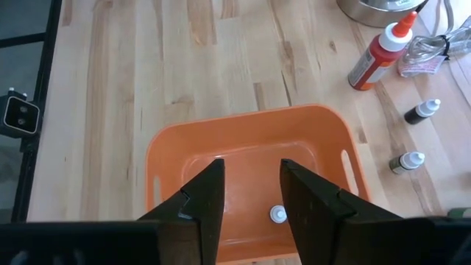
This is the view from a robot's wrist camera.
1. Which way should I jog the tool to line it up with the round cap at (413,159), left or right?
Easy: right.
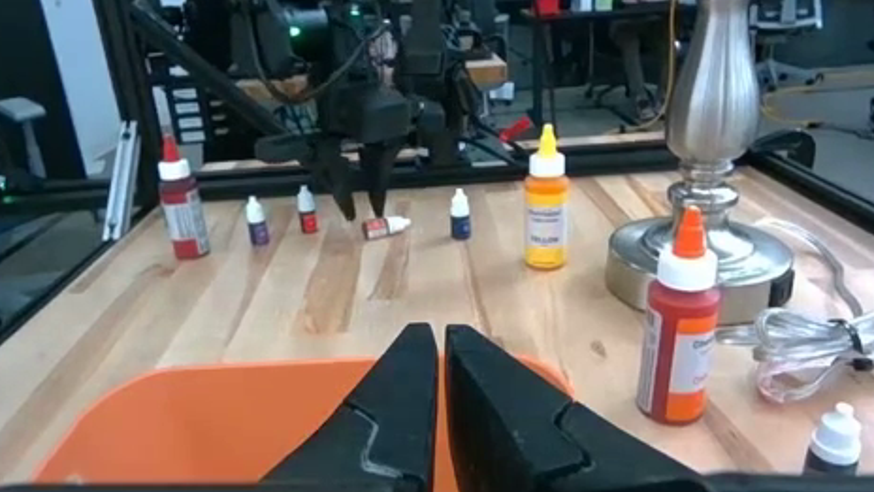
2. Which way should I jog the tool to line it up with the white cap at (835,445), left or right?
Easy: right.
